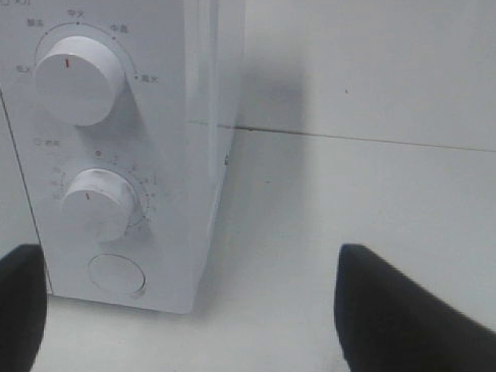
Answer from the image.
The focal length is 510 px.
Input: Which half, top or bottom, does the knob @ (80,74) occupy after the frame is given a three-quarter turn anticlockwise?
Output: top
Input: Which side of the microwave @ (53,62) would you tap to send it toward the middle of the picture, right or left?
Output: left
